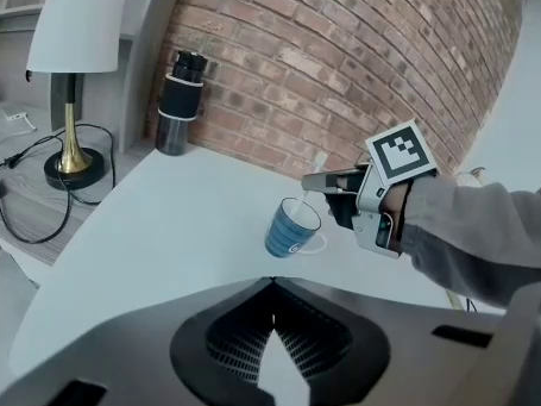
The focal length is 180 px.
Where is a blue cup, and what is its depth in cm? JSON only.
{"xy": [295, 224], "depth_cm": 26.2}
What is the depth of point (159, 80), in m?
0.402
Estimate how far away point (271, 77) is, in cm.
44.6
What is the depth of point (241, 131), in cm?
52.4
